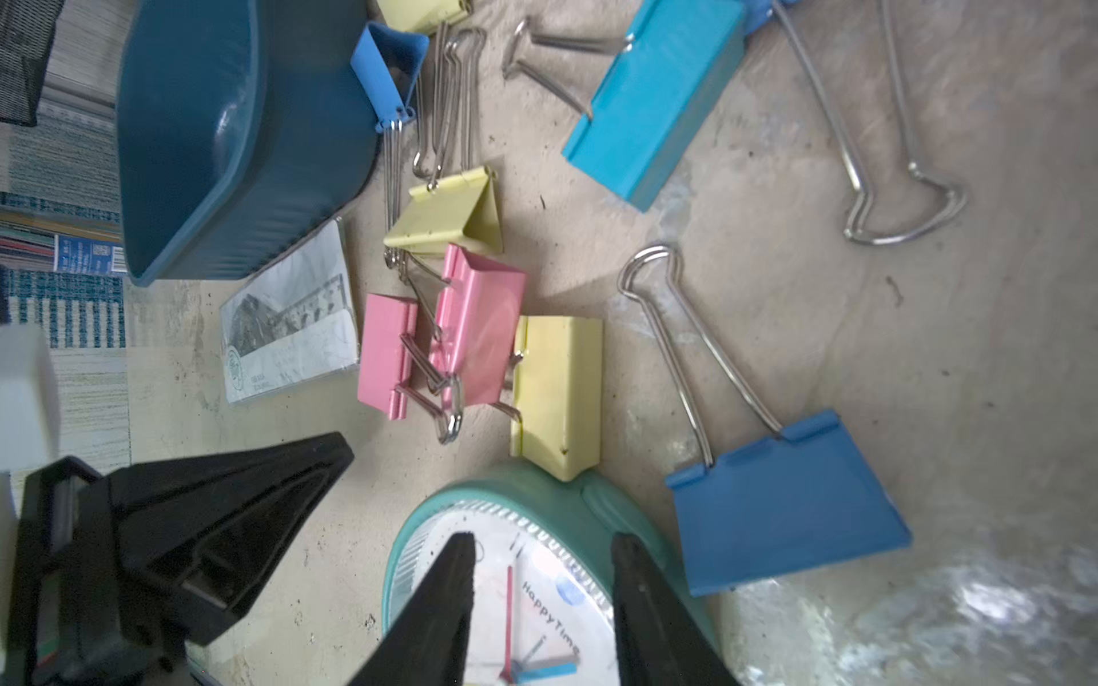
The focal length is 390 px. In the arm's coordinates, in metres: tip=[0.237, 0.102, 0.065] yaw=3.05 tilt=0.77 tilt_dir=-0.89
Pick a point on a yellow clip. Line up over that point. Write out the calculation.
Yellow clip: at (558, 393)
Going straight down, the gripper lands at: (600, 519)
Offset right in the image ~ -0.016 m
Offset up in the image ~ 0.036 m
Image right, in the arm's axes = (cos(yaw), sin(yaw)) = (cos(3.05), sin(3.05)) = (-0.996, 0.091)
Image up, in the arm's axes = (-sin(yaw), cos(yaw)) = (-0.091, -0.996)
Move = offset right * image right + offset up * image up = -0.016 * (-0.996, 0.091) + 0.036 * (-0.091, -0.996) = (0.013, -0.037) m
Target = tip + move = (0.237, 0.102) + (0.013, -0.037) = (0.250, 0.065) m
Distance to move = sqrt(0.013**2 + (-0.037)**2) = 0.039 m
Lined up already (within 0.02 m)? 0.039 >= 0.02, so no
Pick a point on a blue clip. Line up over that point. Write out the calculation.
Blue clip: at (784, 505)
Going straight down, the gripper lands at: (600, 519)
Offset right in the image ~ 0.048 m
Offset up in the image ~ 0.011 m
Image right, in the arm's axes = (cos(yaw), sin(yaw)) = (cos(3.05), sin(3.05)) = (-0.996, 0.091)
Image up, in the arm's axes = (-sin(yaw), cos(yaw)) = (-0.091, -0.996)
Move = offset right * image right + offset up * image up = 0.048 * (-0.996, 0.091) + 0.011 * (-0.091, -0.996) = (-0.049, -0.007) m
Target = tip + move = (0.237, 0.102) + (-0.049, -0.007) = (0.188, 0.095) m
Distance to move = sqrt((-0.049)**2 + (-0.007)**2) = 0.049 m
Lined up already (within 0.02 m)? 0.049 >= 0.02, so no
